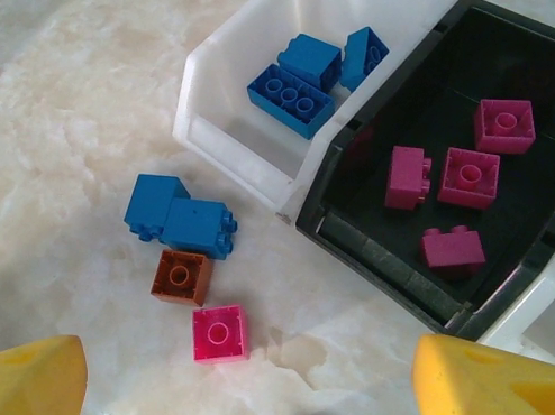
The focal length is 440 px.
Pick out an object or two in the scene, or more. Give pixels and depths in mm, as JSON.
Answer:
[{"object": "black tray", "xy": [382, 254], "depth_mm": 261}]

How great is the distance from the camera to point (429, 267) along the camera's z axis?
263 mm

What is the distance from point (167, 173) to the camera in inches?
13.95

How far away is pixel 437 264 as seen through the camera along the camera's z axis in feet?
0.860

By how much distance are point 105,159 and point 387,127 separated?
0.233 metres

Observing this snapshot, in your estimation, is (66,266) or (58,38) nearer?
(66,266)

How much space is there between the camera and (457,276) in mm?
278

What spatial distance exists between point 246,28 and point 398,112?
12.4cm

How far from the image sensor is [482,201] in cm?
28.9

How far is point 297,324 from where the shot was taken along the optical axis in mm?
292

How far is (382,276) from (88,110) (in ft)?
0.983

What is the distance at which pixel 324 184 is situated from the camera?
0.264 meters

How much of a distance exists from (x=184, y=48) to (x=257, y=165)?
0.604 feet

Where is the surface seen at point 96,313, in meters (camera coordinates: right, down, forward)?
(-0.131, 0.076, 0.312)

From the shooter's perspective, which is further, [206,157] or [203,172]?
[203,172]

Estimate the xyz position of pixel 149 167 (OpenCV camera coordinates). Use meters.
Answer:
(-0.105, -0.033, 0.358)

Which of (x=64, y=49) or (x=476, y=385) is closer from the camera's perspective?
(x=476, y=385)

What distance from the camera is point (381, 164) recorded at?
1.054 feet
